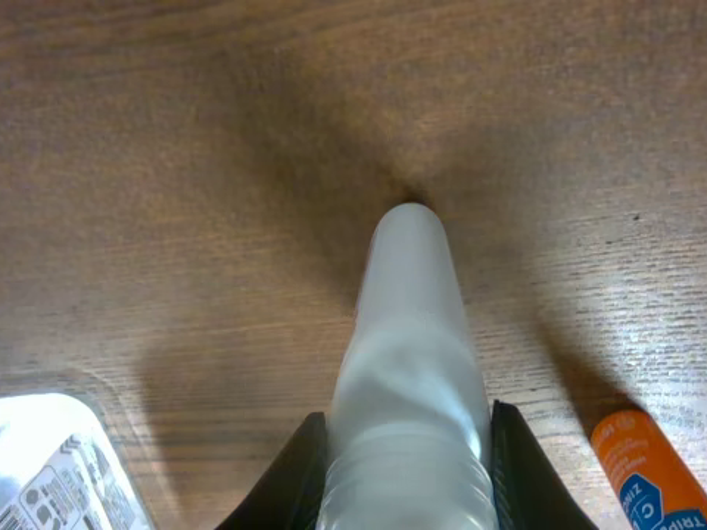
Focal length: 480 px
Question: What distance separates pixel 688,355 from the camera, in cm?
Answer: 17.6 centimetres

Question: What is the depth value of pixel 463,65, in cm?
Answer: 15.0 centimetres

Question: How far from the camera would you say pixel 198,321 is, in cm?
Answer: 19.5 centimetres

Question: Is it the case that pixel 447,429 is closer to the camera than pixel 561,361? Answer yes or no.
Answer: yes

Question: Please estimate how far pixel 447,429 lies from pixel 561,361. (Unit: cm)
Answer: 13.2 centimetres

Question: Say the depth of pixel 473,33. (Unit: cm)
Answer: 14.6 centimetres

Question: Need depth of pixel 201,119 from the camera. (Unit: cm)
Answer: 16.6 centimetres

